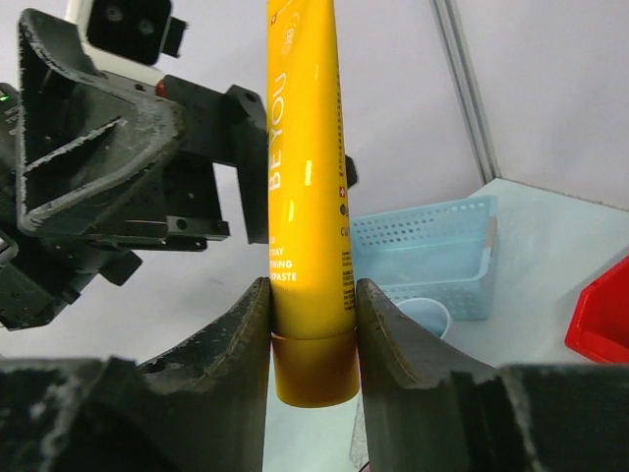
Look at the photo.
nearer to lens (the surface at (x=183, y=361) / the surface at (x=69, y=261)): the surface at (x=183, y=361)
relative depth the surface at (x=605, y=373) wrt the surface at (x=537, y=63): -63.3 centimetres
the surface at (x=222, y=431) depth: 6.9 centimetres
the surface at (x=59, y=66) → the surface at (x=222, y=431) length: 15.0 centimetres
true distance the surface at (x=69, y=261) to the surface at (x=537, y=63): 71.1 centimetres
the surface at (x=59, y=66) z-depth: 15.5 centimetres
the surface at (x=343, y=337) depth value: 12.2 centimetres
